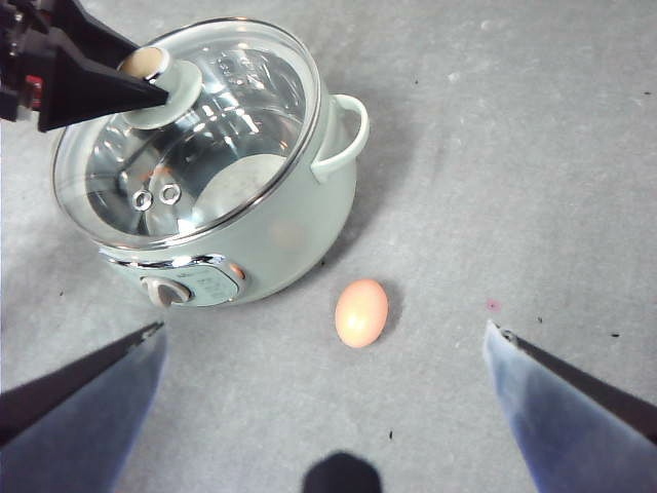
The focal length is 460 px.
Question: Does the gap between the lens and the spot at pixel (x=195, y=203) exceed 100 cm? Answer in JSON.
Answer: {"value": false}

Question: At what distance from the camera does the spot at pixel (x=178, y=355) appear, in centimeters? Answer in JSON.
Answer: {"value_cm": 43.8}

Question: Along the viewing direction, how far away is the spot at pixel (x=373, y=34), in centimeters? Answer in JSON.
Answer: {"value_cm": 57.5}

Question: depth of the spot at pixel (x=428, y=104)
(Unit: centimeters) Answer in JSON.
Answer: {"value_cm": 50.0}

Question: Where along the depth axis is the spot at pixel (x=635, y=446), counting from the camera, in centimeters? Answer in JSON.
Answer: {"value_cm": 7.8}

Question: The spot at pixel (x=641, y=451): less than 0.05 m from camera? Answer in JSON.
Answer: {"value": false}

